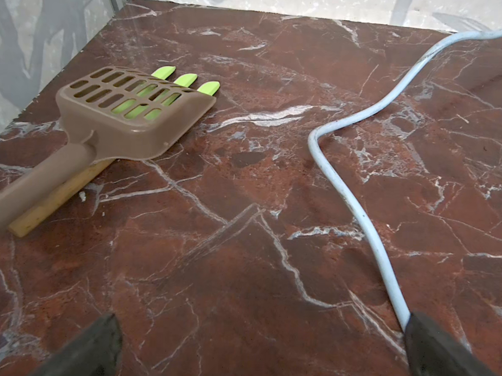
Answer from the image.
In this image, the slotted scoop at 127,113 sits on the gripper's left.
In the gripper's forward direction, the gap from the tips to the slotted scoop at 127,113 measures 12.7 cm.
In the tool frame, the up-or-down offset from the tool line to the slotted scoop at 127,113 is 3.1 cm up.
